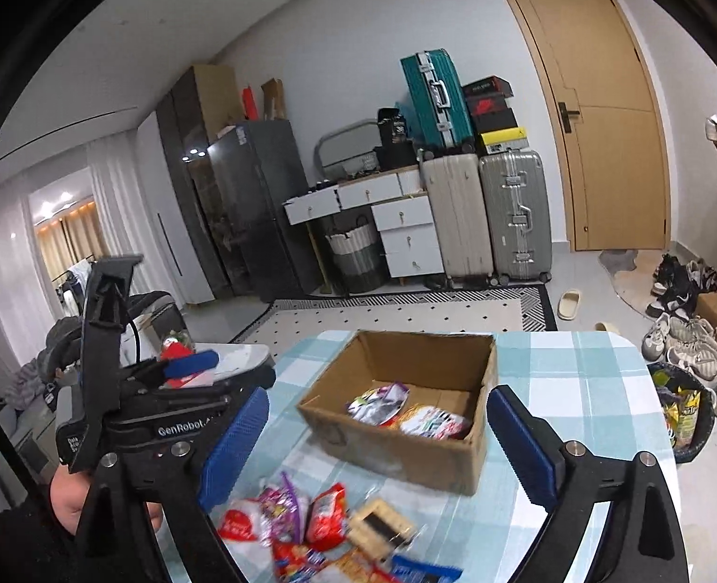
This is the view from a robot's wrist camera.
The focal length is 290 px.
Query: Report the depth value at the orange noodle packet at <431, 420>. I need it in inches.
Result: That's 12.9 in.
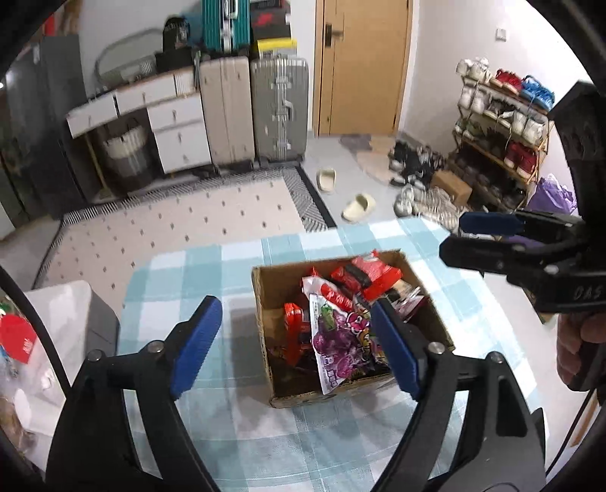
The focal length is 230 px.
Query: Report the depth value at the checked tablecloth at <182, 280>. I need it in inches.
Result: That's 17.1 in.
